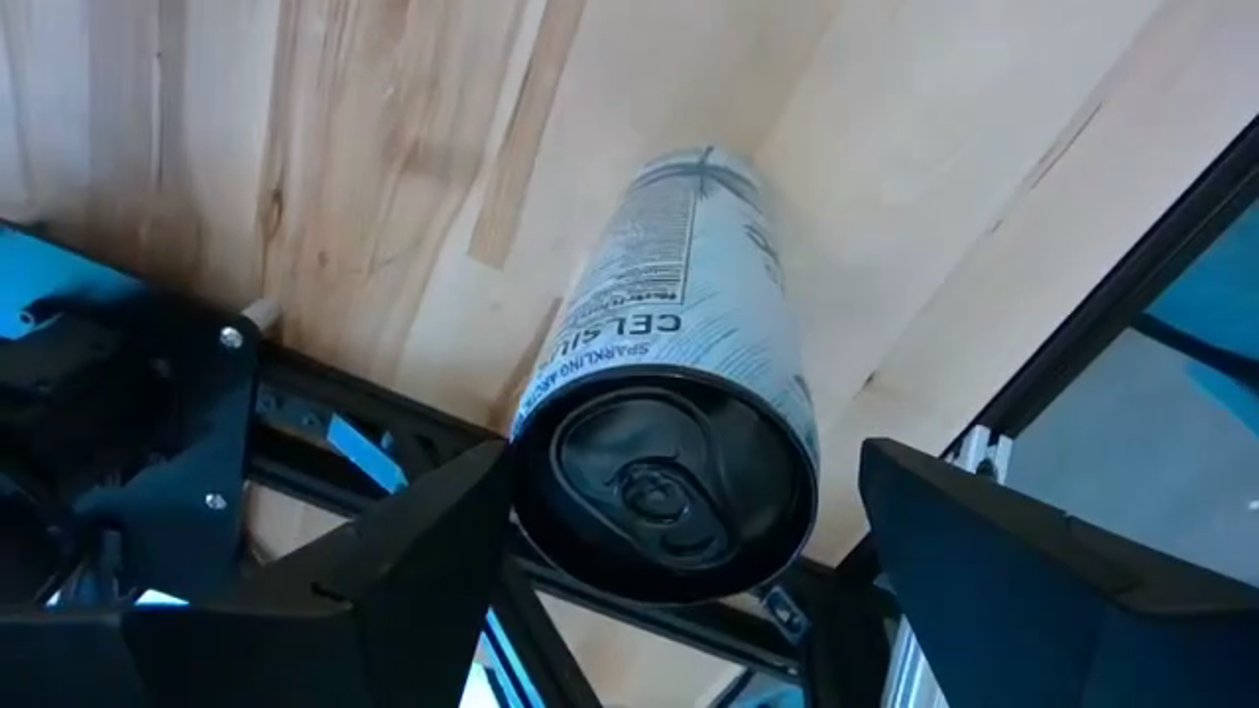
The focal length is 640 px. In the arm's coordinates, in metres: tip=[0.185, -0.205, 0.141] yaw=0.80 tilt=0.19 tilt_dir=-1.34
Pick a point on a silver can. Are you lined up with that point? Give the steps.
Silver can: at (679, 374)
Where the gripper would land: (692, 470)
Gap right in the image ≈ -0.003 m
Gap up in the image ≈ 0.020 m
Image right, in the arm's axes = (cos(yaw), sin(yaw)) = (cos(0.80), sin(0.80)) = (0.697, 0.717)
Image up, in the arm's axes = (-sin(yaw), cos(yaw)) = (-0.717, 0.697)
Move = gap right × image right + gap up × image up = -0.003 × (0.697, 0.717) + 0.020 × (-0.717, 0.697) = (-0.016, 0.012) m
Target = tip + move = (0.185, -0.205) + (-0.016, 0.012) = (0.169, -0.193) m
Distance to move = √((-0.016)² + 0.012²) = 0.02000 m
Lined up (within 0.02 m)? 0.02000 ≥ 0.02, so no
